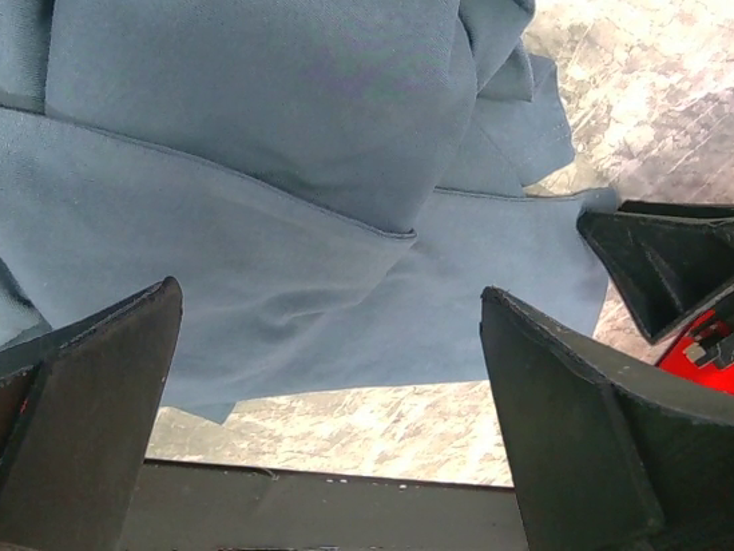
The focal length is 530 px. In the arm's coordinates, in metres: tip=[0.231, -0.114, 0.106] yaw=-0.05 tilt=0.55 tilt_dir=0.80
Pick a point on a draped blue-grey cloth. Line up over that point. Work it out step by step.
Draped blue-grey cloth: at (288, 110)
Where the gripper would land: (284, 225)
Gap right in the image ≈ 0.002 m
Gap up in the image ≈ 0.042 m
Image right, in the arm's axes = (cos(yaw), sin(yaw)) = (cos(-0.05), sin(-0.05)) = (0.999, -0.050)
Image up, in the arm's axes = (-sin(yaw), cos(yaw)) = (0.050, 0.999)
Move = gap right × image right + gap up × image up = 0.002 × (0.999, -0.050) + 0.042 × (0.050, 0.999) = (0.004, 0.042) m
Goal = tip + move = (0.231, -0.114) + (0.004, 0.042) = (0.235, -0.072) m
Distance to move = √(0.004² + 0.042²) = 0.042 m
Already lined up (within 0.02 m)? 0.042 ≥ 0.02, so no
